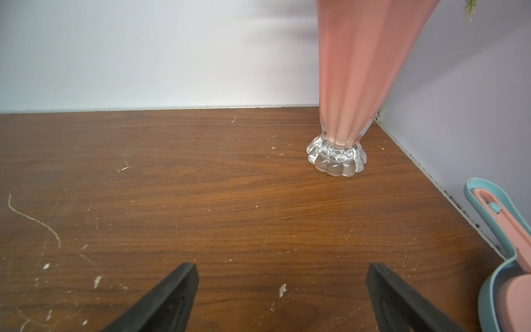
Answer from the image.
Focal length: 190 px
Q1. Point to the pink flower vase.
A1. (364, 71)

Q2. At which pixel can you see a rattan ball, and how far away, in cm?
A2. No rattan ball visible

